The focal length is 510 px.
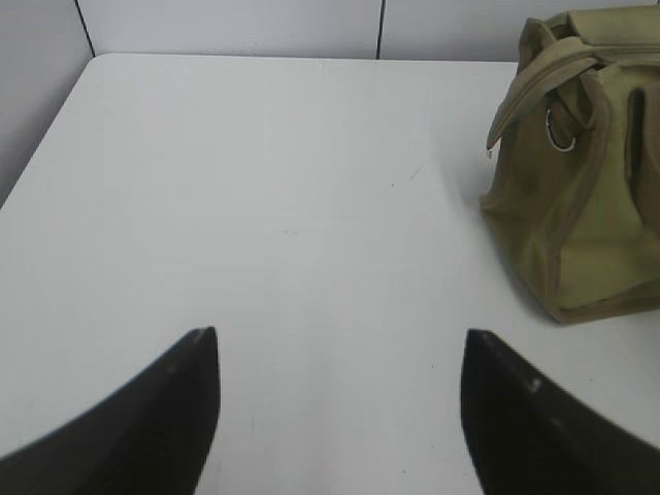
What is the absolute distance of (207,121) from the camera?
1.929 feet

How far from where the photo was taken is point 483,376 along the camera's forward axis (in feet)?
0.340

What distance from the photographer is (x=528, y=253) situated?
0.426 metres

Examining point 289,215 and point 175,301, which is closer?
point 175,301

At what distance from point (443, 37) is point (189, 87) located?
360 mm

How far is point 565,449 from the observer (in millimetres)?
72

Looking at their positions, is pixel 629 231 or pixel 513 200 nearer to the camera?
pixel 629 231

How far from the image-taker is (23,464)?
6.7 cm

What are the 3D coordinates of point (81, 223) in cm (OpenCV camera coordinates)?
(-23.0, -0.7, 47.3)

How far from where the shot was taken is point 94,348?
1.265 ft

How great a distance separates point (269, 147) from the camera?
55.7cm

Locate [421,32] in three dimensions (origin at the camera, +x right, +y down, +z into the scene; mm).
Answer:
(128, -278, 715)

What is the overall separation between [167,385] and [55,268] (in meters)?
0.402

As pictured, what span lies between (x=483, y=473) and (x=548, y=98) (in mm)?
323

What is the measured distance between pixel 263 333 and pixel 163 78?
0.403 metres

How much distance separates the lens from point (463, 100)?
63.3cm

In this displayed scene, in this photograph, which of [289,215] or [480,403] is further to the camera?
[289,215]
